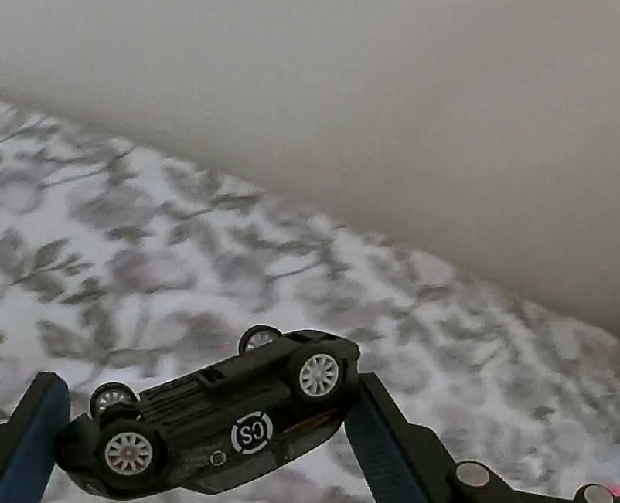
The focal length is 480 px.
| 3D distance between the spot at pixel (368, 317) and the spot at pixel (467, 162) (inches) | 8 |
| distance between the spot at pixel (141, 353) and the spot at pixel (568, 490) (inches) | 16 |
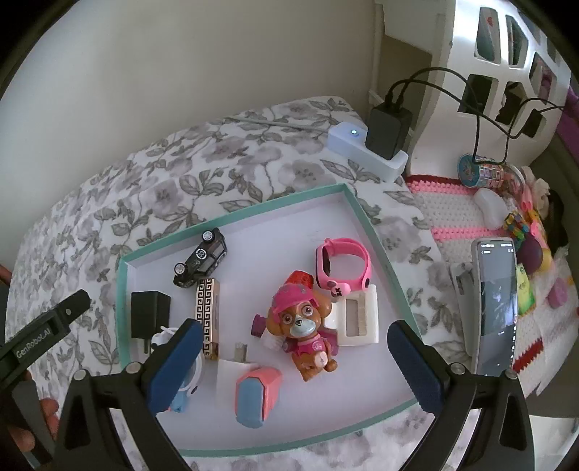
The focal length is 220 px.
| 3D distance between the spot at pixel (351, 407) and the spot at pixel (447, 311) (inches) | 5 |
| distance between the spot at pixel (336, 358) and the spot at pixel (195, 143) (inches) | 16 |
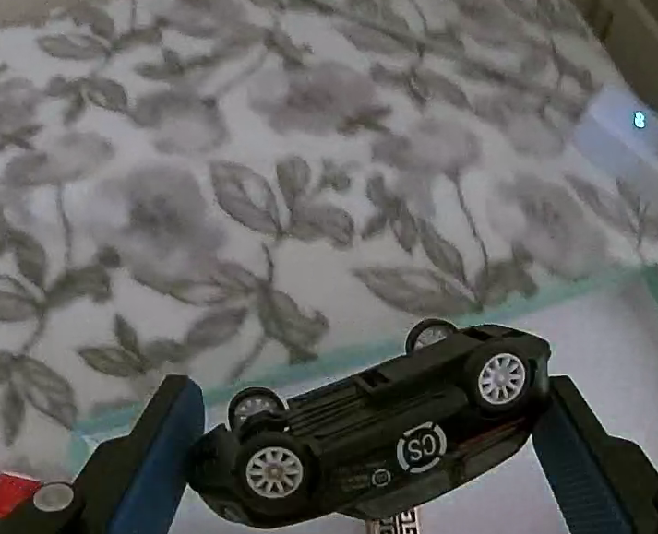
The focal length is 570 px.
| 3D distance between the spot at pixel (78, 65) and the spot at pixel (382, 299) (inches) | 10 |
| distance between the spot at pixel (629, 401) and the spot at pixel (570, 103) (inches) | 8 |
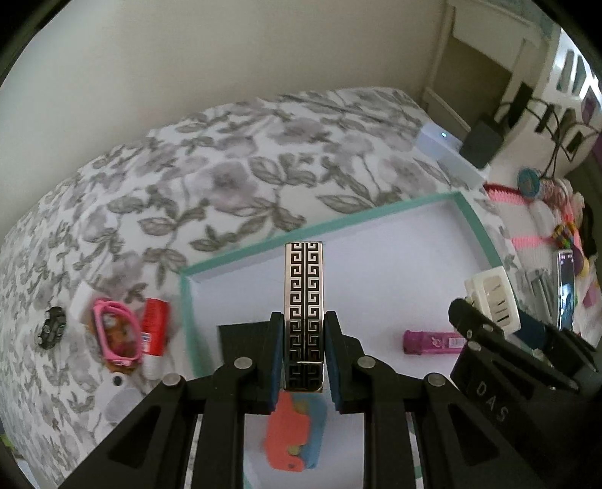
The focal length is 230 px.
| 3D distance between the spot at pixel (301, 168) and the spot at pixel (313, 288) (inches) | 7 |
| distance between the spot at pixel (417, 305) and the spot at pixel (397, 383) (inches) | 6 |
